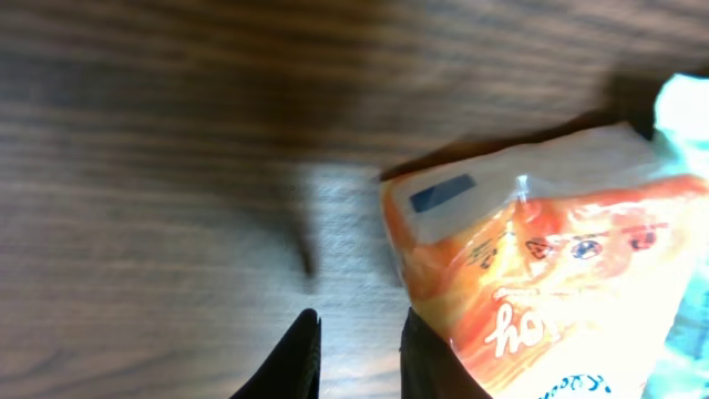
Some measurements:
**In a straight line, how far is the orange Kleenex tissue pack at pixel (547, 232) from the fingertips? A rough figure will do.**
2 in

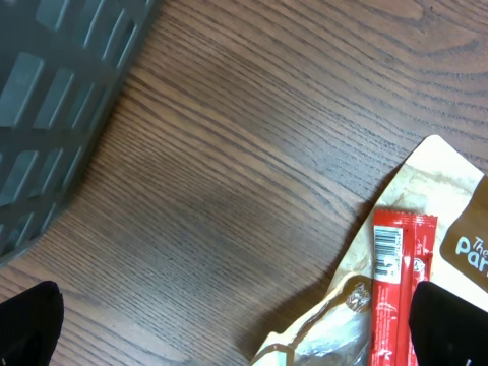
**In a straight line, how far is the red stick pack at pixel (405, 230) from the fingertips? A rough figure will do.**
6 in

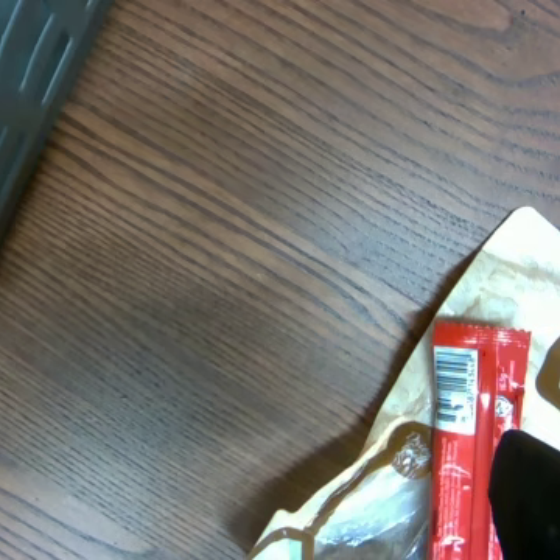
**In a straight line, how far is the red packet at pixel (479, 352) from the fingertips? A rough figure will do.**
6 in

